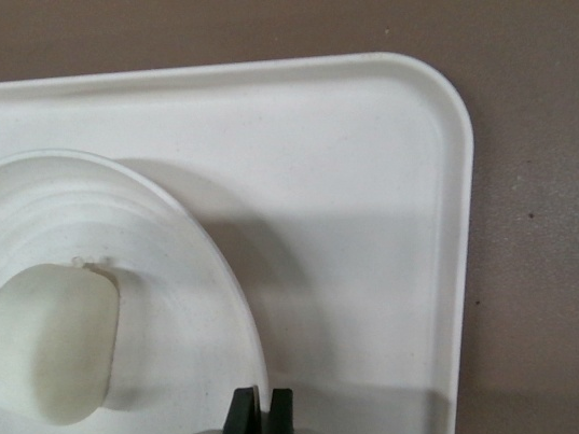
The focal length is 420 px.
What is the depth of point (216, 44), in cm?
17.5
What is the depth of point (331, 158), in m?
0.163
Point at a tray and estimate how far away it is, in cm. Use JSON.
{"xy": [384, 193], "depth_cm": 15.9}
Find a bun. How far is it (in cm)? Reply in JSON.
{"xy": [45, 346], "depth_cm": 15.5}
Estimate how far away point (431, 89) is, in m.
0.149
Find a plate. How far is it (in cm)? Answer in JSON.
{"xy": [196, 311], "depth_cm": 17.9}
